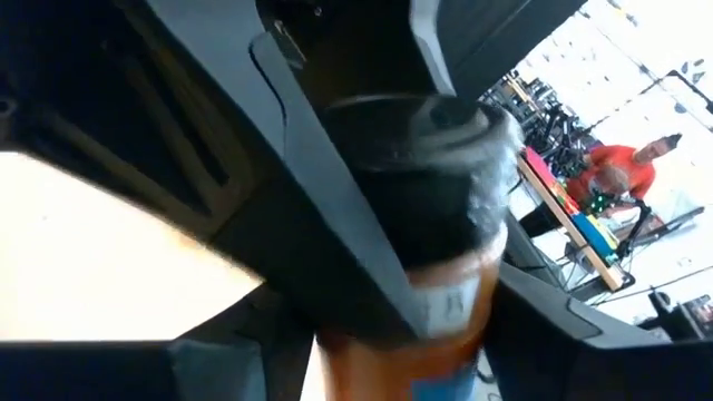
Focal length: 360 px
How far would my fingertips travel in a straight line to get to the orange jar at pixel x=446, y=324? 36 millimeters
